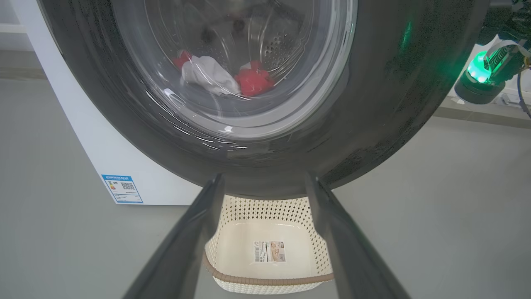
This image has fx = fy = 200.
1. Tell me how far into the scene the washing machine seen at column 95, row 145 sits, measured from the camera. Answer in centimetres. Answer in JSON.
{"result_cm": 41.1}
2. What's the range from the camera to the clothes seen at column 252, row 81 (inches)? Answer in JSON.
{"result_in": 16.9}
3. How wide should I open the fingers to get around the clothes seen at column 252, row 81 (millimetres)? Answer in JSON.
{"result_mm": 65}
